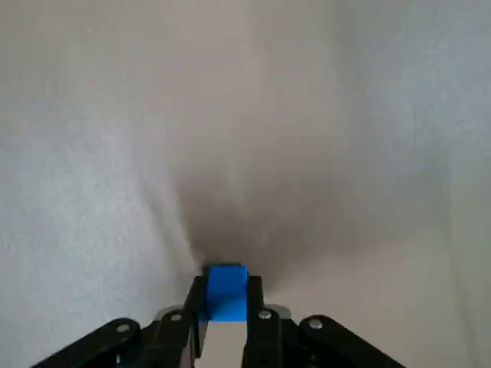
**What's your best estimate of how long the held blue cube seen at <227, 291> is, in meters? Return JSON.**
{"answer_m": 0.027}

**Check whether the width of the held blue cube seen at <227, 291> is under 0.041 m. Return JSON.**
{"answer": true}

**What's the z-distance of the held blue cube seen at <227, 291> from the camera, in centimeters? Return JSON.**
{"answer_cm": 13.5}

